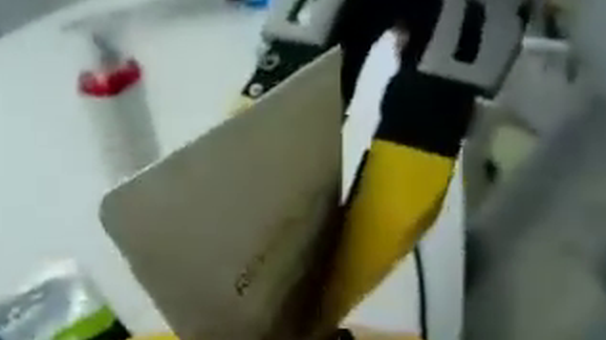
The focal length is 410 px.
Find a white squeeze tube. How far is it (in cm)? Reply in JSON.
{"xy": [113, 86], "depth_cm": 24.4}
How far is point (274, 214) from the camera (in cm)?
7.2
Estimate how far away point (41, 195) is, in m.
0.360
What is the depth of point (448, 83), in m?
0.092
